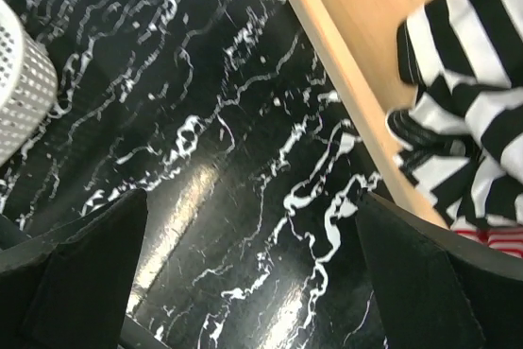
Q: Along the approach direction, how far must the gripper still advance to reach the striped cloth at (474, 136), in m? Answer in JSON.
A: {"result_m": 0.087}
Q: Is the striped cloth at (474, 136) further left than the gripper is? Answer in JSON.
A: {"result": false}
